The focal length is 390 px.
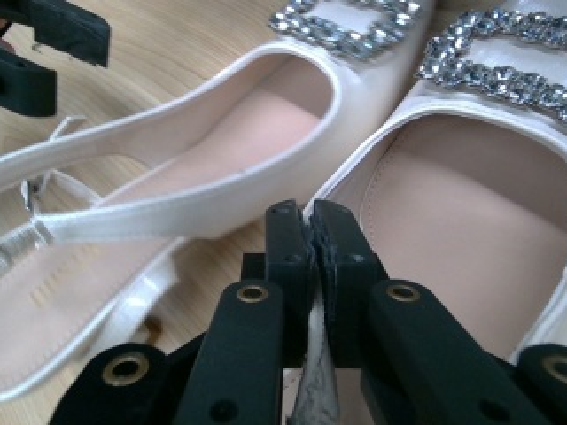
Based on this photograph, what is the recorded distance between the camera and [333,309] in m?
0.080

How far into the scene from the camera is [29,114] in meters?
0.156

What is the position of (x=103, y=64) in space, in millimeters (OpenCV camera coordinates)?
(-98, -81, 207)

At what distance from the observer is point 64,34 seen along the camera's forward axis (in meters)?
0.195

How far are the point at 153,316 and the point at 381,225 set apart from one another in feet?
0.387

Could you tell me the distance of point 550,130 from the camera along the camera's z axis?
111 mm

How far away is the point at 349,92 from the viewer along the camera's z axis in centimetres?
13.9

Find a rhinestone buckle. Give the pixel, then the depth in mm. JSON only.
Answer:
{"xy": [532, 71], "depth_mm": 117}

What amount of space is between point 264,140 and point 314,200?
0.244 ft

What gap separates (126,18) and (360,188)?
10.06 inches

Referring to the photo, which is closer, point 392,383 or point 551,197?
point 392,383

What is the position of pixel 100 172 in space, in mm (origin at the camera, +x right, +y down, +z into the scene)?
(-119, -26, 246)

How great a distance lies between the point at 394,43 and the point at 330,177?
0.183 feet

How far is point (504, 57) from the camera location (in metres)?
0.121

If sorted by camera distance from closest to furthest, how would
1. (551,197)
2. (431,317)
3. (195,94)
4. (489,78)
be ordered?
(431,317), (489,78), (551,197), (195,94)

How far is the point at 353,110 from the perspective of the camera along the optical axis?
137 mm

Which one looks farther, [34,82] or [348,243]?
[34,82]

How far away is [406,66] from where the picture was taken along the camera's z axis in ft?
0.500
